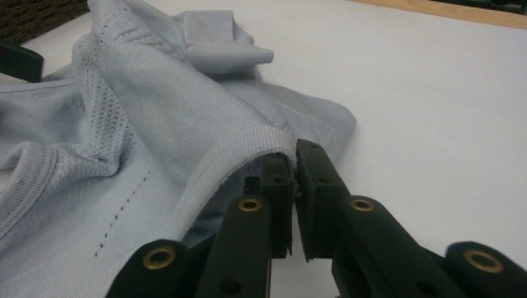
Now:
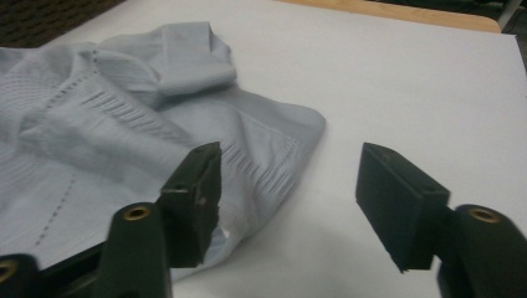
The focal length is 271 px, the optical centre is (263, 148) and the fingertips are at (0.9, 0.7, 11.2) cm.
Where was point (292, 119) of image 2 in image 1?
[324, 112]
